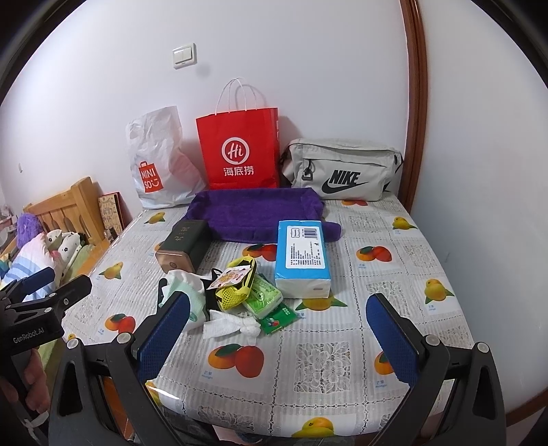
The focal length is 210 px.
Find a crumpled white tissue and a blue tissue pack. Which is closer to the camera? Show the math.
Crumpled white tissue: at (229, 324), depth ≈ 29.8 cm
Blue tissue pack: at (301, 257), depth ≈ 35.1 cm
Depths: 29.8 < 35.1
Closer: crumpled white tissue
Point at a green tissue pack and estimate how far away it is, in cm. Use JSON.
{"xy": [265, 296], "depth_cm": 31.4}
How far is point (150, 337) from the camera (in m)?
0.065
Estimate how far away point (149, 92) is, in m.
0.551
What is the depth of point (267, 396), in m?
0.216
